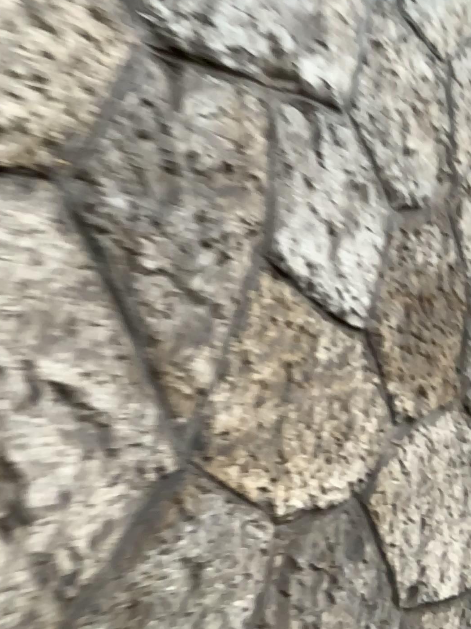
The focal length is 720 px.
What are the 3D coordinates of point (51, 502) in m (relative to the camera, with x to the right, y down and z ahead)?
(-0.20, 0.20, 0.76)

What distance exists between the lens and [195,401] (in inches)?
36.5

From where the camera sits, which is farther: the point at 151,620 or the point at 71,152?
the point at 151,620

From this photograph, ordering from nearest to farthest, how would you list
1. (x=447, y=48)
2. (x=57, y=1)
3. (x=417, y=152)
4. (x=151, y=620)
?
1. (x=57, y=1)
2. (x=151, y=620)
3. (x=417, y=152)
4. (x=447, y=48)

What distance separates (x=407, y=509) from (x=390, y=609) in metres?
0.18

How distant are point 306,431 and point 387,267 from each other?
37 centimetres

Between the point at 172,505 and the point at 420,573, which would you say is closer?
the point at 172,505

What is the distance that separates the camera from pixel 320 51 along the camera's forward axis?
3.74 feet

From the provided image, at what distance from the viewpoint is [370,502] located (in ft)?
4.21

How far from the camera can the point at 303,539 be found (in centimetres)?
112

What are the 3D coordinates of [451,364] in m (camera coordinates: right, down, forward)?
(0.44, 0.10, 1.49)

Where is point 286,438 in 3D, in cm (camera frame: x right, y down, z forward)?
(8, 18, 107)

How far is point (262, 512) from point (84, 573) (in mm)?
317

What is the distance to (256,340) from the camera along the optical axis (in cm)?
102

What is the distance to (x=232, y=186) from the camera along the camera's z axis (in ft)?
3.21

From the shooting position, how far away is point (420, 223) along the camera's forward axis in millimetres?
1402

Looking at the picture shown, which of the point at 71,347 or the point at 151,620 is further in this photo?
the point at 151,620

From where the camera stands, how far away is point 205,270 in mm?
940

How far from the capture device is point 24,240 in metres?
0.74

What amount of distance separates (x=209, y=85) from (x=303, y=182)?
0.78 ft

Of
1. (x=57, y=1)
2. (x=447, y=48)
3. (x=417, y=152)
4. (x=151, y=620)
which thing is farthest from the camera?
(x=447, y=48)

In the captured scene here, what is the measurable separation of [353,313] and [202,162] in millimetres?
425

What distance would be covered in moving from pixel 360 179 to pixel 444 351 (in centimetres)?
43
